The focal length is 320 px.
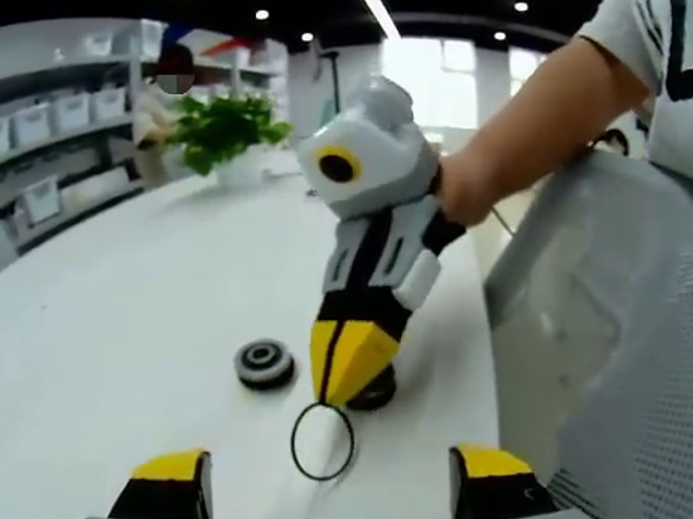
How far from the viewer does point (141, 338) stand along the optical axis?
262 millimetres

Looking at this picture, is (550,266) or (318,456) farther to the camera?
(550,266)

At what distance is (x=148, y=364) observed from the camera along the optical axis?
0.230 metres

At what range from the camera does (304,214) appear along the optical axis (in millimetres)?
598

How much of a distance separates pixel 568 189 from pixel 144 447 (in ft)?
1.391

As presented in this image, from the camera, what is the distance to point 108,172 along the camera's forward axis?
6.616ft

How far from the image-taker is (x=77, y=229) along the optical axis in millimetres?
763

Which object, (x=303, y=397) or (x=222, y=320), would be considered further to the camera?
(x=222, y=320)

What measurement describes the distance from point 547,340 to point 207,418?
280 mm

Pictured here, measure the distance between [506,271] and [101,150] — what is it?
10.097ft

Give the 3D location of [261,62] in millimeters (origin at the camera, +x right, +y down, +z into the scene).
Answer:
(-1121, -2840, 3766)

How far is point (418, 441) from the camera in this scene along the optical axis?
0.168 m

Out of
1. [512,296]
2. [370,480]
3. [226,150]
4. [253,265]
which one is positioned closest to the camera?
[370,480]

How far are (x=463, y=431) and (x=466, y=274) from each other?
8.78 inches

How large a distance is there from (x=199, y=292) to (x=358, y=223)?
0.732 ft

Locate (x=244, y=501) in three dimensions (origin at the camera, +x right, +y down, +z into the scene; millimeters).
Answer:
(-54, 130, 129)

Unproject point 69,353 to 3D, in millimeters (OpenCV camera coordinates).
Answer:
(-297, 89, 234)

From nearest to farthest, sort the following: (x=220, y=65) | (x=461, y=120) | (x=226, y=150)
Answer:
1. (x=226, y=150)
2. (x=220, y=65)
3. (x=461, y=120)

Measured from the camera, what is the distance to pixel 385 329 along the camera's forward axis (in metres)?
0.164

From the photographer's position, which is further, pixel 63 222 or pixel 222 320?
pixel 63 222

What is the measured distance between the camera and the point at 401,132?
182mm

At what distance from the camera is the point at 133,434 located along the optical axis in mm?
161

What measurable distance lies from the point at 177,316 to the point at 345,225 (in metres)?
0.204
